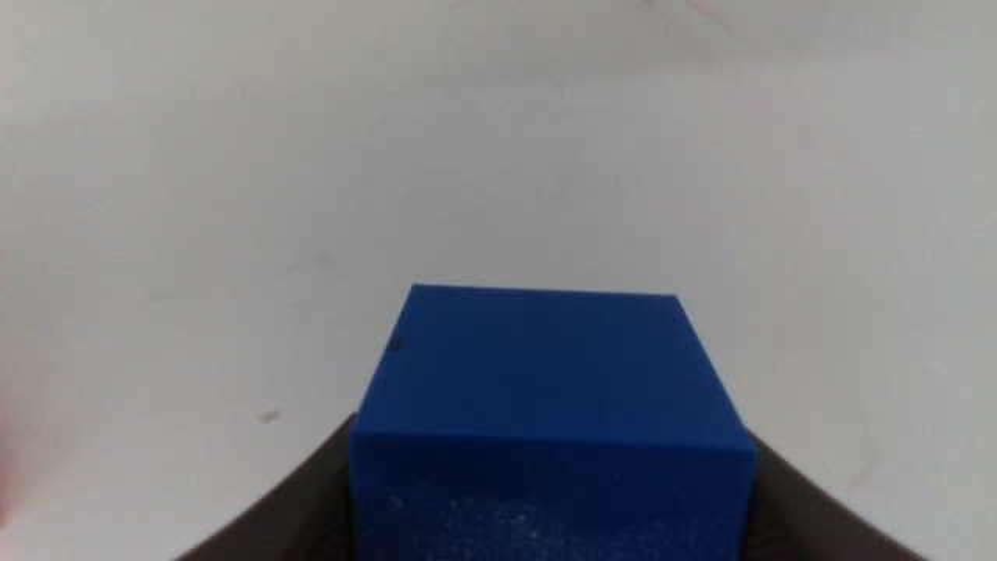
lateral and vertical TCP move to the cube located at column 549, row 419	0.1 inches to the right; 0.8 inches up
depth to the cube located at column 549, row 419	3.8 inches
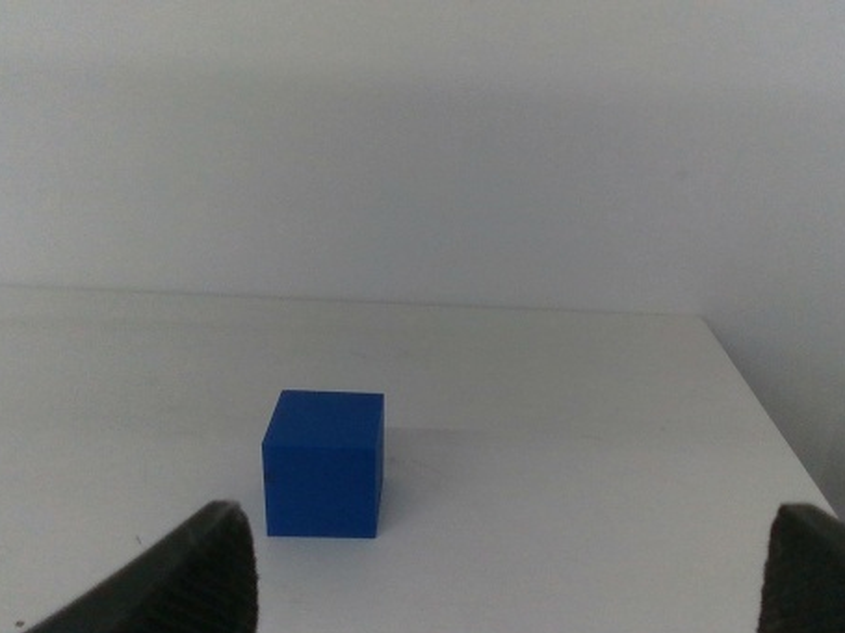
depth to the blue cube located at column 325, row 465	14.7 inches
